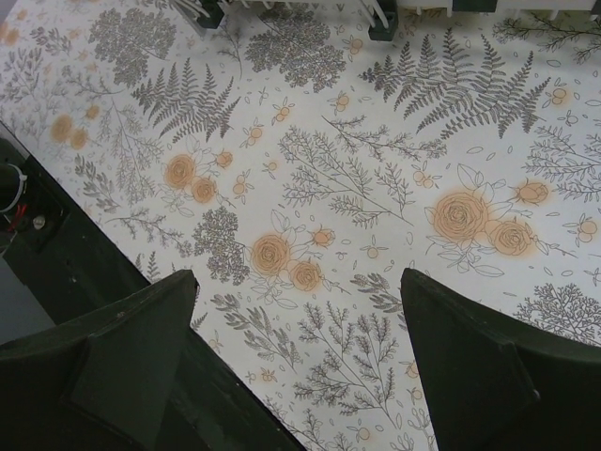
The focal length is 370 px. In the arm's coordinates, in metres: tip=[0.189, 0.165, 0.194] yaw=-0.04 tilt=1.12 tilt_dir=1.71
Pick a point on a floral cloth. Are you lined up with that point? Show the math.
Floral cloth: pixel (288, 157)
Spot straight below the gripper: (372, 294)
Offset right in the picture ~ -0.076 m
Offset up in the picture ~ 0.133 m
Picture right, in the arm's axes = (cos(yaw), sin(yaw)) = (cos(-0.04), sin(-0.04)) = (0.999, -0.040)
Picture up, in the arm's axes = (-sin(yaw), cos(yaw)) = (0.040, 0.999)
Move = offset right * picture right + offset up * picture up = -0.076 * (0.999, -0.040) + 0.133 * (0.040, 0.999) = (-0.071, 0.136) m
Target = tip + move = (0.189, 0.165) + (-0.071, 0.136) = (0.118, 0.301) m
Distance to move = sqrt((-0.071)**2 + 0.136**2) = 0.153 m
Lined up (within 0.02 m)? 0.153 >= 0.02, so no
